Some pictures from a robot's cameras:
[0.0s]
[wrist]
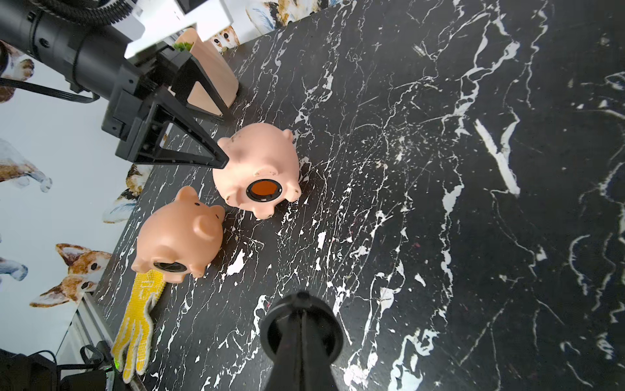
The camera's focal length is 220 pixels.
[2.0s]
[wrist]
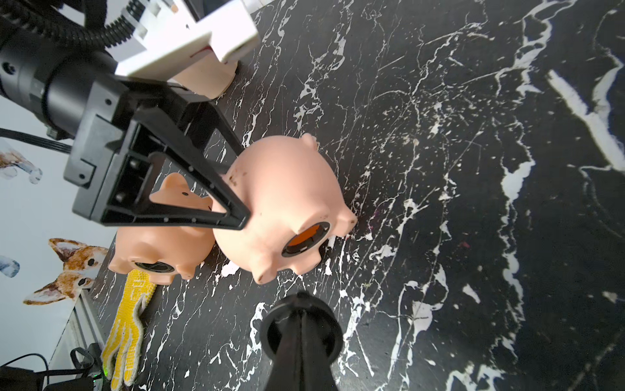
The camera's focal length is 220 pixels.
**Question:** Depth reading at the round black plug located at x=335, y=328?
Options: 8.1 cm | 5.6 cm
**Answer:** 8.1 cm

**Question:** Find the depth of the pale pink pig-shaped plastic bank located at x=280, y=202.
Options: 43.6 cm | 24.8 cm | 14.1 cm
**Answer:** 14.1 cm

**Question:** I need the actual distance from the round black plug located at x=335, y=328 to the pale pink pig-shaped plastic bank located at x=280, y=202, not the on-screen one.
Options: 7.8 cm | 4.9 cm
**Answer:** 7.8 cm

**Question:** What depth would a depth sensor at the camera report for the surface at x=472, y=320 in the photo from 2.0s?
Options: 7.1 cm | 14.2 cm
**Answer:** 14.2 cm

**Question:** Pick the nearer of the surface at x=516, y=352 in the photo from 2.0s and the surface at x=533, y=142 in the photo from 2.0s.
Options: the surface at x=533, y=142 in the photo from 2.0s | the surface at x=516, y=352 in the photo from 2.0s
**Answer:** the surface at x=516, y=352 in the photo from 2.0s

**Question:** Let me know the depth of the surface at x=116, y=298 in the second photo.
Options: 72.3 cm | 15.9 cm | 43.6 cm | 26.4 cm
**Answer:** 43.6 cm

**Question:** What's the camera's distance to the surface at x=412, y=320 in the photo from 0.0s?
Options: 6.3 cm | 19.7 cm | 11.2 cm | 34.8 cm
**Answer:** 19.7 cm

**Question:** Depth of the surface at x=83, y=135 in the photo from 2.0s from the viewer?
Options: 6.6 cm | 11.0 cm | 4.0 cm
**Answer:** 11.0 cm

